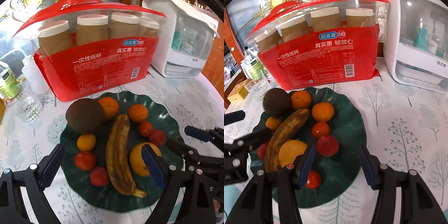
The avocado near (84,117) is how far from the camera?

About 161 millimeters

how far away is the orange near (109,107) from the camera in this shot

About 201 millimeters

farther from camera: the green plate near (162,120) than the surface at (62,42)? (yes/no)

Yes

Give me the depth of the banana near (119,155).

About 149 millimeters

